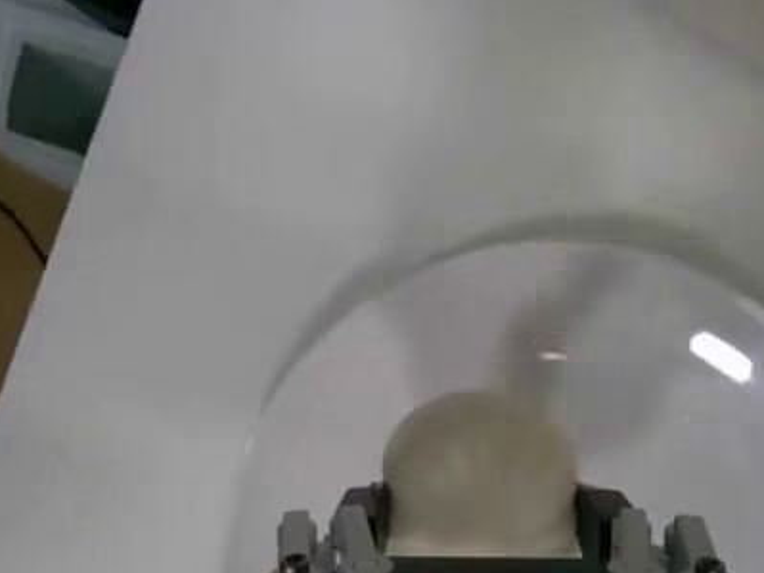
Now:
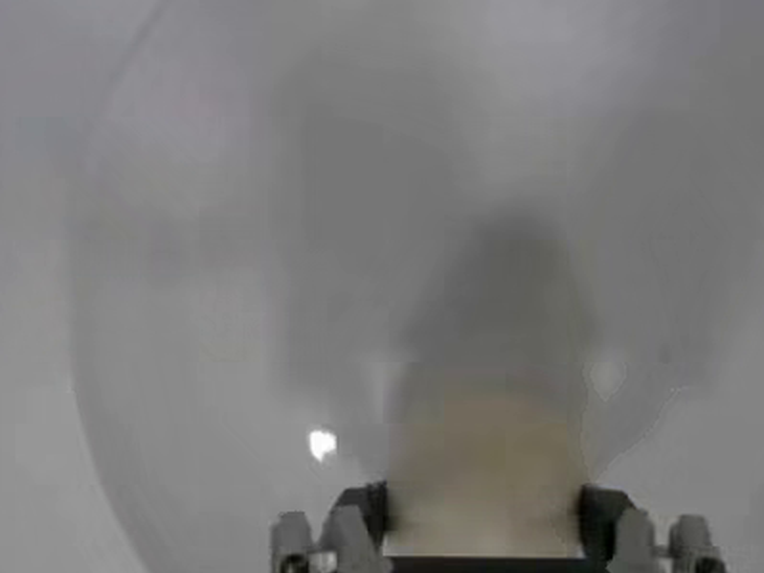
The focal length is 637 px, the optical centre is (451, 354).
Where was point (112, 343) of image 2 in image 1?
[250, 510]
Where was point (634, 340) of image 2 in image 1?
out of view
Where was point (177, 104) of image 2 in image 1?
[345, 362]
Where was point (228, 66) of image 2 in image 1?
[387, 344]
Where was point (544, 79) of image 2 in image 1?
[607, 405]
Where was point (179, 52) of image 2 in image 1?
[357, 331]
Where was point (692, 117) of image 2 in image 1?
[710, 461]
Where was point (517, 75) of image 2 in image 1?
[589, 397]
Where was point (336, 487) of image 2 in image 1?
out of view
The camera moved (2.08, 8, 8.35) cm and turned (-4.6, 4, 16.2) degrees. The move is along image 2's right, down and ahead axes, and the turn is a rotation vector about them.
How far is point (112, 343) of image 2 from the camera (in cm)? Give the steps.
Same point in image 1: (250, 510)
Lens distortion: small
With the camera's turn undone = (250, 510) rotated by (4.6, -4, -16.2) degrees = (250, 516)
Disparity in y = 516 - 343 = 173 px
Pixels from centre = 516 - 354 = 162 px
Depth = (focal length * move down - pixels from centre * move ahead) / disparity = (637 * 8 - 162 * 8.35) / 173 = (5096 - 1352.7) / 173 = 3743.3 / 173 = 21.6 cm
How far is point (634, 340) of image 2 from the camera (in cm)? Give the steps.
Same point in image 1: out of view, so can't triangulate
Depth by eye ~ 23.7 cm
